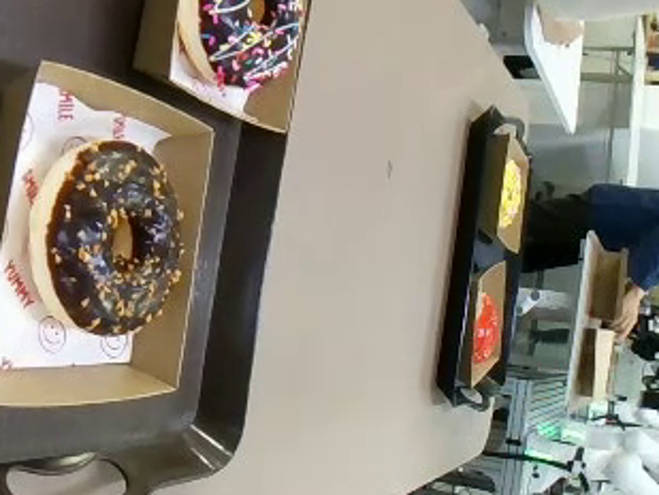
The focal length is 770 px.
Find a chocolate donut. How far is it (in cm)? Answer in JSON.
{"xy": [105, 212], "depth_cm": 33.3}
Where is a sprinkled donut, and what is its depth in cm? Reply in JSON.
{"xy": [237, 13], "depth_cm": 41.1}
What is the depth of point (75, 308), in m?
0.331
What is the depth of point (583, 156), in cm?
440.9
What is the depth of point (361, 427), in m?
0.766
